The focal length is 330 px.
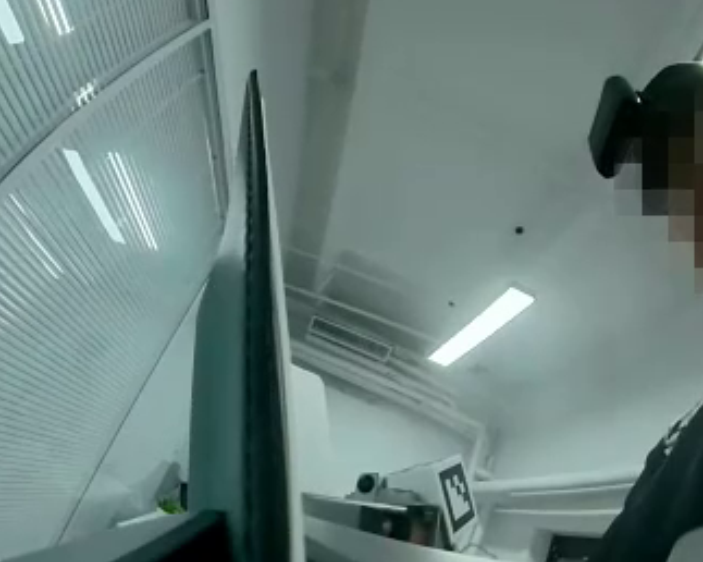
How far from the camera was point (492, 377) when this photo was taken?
496.3 cm

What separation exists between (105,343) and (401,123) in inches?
114.49

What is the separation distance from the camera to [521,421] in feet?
17.132

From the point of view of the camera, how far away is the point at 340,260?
4527 millimetres

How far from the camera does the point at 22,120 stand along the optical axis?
1.801ft

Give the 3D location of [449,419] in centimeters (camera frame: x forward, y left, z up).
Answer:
(517.1, -166.7, -212.3)

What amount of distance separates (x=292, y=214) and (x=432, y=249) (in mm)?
1668

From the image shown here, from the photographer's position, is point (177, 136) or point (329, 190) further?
point (329, 190)

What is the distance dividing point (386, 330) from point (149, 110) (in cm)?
450.5

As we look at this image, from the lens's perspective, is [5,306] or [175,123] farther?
[175,123]

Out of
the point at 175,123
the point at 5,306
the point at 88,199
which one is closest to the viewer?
the point at 5,306

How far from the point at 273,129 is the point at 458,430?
17.125ft

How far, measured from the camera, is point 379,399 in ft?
17.559

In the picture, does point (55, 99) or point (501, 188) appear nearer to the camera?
point (55, 99)

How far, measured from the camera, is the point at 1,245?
57.1cm

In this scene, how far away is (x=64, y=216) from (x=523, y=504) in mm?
6450

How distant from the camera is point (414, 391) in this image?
5048 mm

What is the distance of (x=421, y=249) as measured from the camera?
4.062 meters

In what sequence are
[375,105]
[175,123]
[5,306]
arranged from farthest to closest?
[375,105]
[175,123]
[5,306]

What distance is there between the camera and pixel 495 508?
4.714m

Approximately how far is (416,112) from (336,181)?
3.644 ft

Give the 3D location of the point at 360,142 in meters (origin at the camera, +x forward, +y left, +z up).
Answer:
(3.238, -0.124, 1.313)

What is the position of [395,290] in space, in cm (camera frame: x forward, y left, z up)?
(471.3, -59.5, -12.8)
